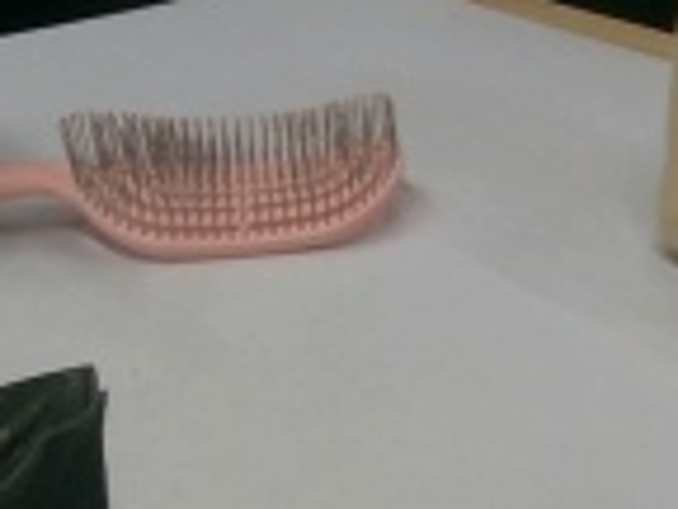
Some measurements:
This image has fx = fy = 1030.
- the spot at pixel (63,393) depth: 8.8cm.
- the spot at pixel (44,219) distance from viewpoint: 39.8cm.
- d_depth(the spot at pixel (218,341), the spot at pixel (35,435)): 23.1cm.
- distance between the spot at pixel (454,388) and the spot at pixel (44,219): 18.9cm.
